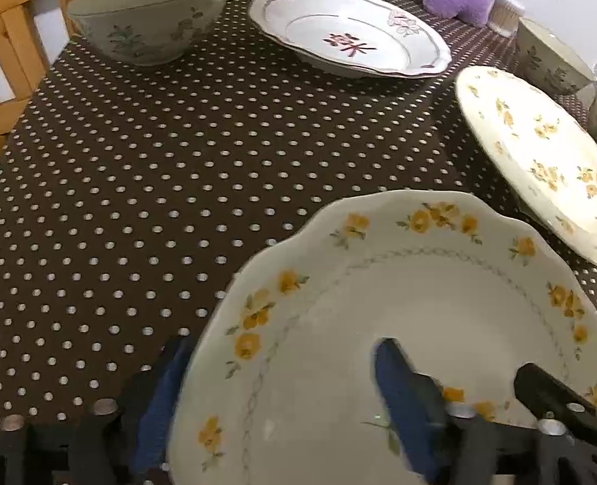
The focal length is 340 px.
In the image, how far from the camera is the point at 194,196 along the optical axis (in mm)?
167

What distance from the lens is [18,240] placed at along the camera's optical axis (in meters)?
0.138

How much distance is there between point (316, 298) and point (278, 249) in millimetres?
27

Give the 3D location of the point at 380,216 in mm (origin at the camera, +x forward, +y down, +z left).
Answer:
(135, -11, -34)

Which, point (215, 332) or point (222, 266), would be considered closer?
point (215, 332)

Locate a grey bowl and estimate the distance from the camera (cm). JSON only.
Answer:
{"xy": [151, 13], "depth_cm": 15.0}

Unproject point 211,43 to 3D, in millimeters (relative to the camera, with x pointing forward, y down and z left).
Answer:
(245, -171, 72)

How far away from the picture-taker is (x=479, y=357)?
0.450 feet

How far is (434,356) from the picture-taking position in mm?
136

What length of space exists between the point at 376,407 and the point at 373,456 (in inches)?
0.84

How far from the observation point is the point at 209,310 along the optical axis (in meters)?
0.140

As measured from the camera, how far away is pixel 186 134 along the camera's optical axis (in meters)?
0.188

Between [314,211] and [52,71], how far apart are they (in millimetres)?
270

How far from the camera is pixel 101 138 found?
17.9 centimetres

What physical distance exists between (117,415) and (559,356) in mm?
194

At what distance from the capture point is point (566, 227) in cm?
15.5

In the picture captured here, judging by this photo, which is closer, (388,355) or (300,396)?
(388,355)

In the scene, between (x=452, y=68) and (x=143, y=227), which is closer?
(x=143, y=227)
